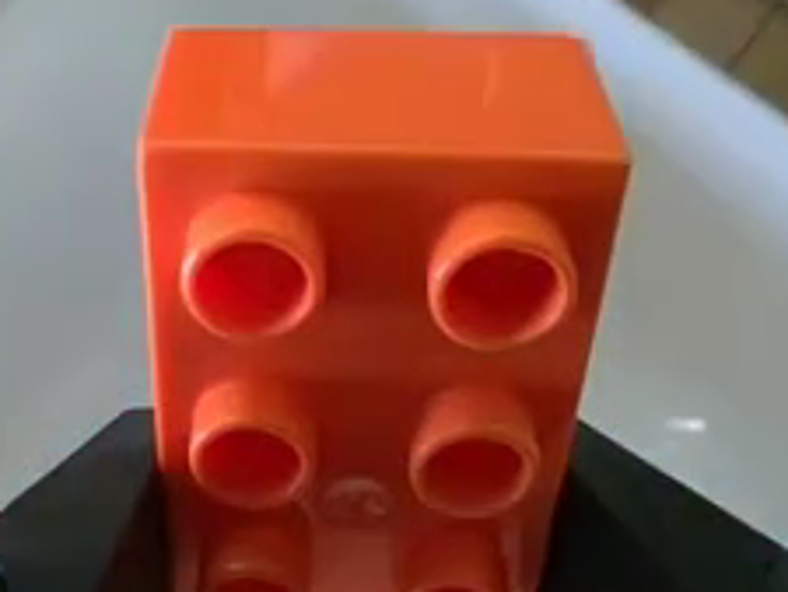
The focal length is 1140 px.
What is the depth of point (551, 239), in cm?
7.5
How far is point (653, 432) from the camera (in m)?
0.176
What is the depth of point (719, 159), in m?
0.144
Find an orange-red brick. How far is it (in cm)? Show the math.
Pixel: (379, 439)
Opposite edges: (155, 391), (576, 397)
Span in the image = √((576 - 155)² + (397 - 391)²) = 421 px
True span ≈ 3.1 cm
Depth = focal length × true span / span in the image = 1140 × 3.1 / 421 = 8.4 cm
